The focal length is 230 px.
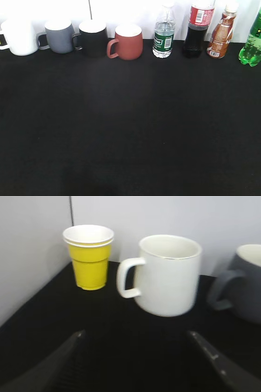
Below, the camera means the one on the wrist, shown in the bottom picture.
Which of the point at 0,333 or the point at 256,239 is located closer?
the point at 0,333

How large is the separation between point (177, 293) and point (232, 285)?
0.075m

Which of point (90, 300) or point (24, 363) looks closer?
point (24, 363)

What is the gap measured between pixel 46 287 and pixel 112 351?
6.31 inches

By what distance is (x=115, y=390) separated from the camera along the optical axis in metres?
0.212

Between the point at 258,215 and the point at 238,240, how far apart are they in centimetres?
4.9

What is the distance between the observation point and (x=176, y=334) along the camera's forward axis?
0.901 feet

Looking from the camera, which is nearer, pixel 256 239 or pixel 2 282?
pixel 2 282

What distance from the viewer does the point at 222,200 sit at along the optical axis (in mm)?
379

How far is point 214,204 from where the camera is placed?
0.387 metres

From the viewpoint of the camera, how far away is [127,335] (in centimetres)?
27.0

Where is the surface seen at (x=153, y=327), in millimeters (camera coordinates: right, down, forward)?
(28, 40, 281)

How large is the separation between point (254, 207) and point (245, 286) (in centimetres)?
17.2

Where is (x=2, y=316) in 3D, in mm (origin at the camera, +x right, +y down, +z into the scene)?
(-161, 28, 292)

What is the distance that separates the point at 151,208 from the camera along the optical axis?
0.422m

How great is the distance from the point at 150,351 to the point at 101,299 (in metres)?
0.114

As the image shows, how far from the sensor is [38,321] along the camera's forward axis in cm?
28.2

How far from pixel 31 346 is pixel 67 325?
45 millimetres

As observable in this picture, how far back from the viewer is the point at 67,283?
35.8 centimetres

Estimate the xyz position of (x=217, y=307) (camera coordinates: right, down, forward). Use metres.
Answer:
(0.116, 0.018, 0.308)

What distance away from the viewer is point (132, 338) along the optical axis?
0.874 ft
